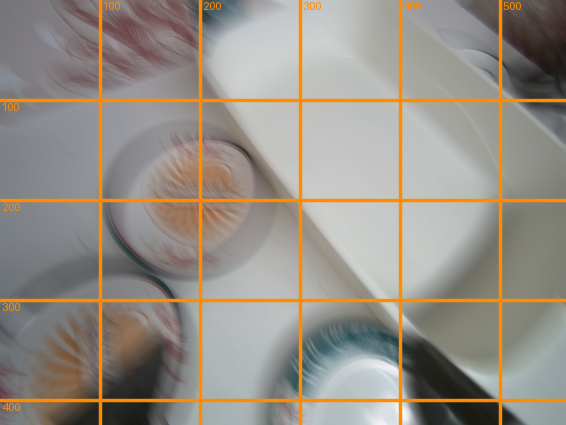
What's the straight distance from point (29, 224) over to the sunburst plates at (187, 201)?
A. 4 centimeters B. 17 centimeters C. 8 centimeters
B

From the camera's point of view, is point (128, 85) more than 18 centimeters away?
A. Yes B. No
A

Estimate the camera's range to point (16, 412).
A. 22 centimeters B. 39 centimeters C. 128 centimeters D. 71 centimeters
A

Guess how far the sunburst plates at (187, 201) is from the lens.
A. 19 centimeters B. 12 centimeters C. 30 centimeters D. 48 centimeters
C

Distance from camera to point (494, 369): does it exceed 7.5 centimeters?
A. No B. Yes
B

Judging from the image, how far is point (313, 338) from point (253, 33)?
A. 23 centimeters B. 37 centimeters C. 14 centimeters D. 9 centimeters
B

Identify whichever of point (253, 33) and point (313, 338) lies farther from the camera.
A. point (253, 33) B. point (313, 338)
A

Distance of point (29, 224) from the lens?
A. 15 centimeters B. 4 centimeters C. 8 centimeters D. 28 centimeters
D

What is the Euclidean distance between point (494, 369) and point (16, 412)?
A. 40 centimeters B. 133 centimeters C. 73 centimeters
A

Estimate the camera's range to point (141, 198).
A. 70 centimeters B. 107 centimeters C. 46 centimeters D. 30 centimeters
D

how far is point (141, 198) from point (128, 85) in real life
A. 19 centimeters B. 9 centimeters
A

